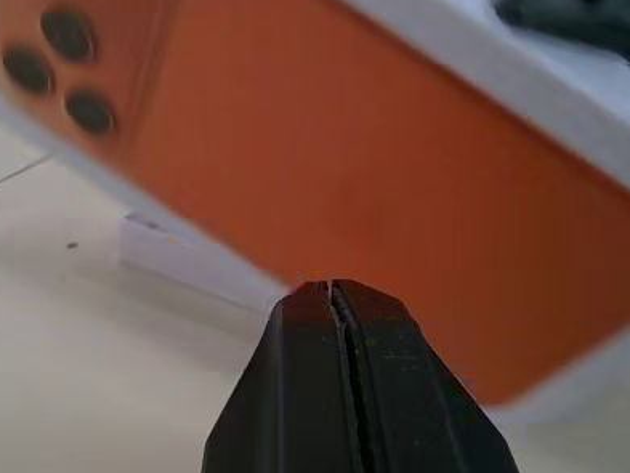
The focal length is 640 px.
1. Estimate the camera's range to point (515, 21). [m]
Maybe 0.111 m.
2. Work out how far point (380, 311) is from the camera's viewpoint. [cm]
7.9 cm.
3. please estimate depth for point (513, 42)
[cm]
Estimated at 11.1 cm.
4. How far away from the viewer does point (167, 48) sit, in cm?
Maybe 13.1 cm.
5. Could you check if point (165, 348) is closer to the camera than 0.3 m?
Yes.
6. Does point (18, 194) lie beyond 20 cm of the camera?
Yes.
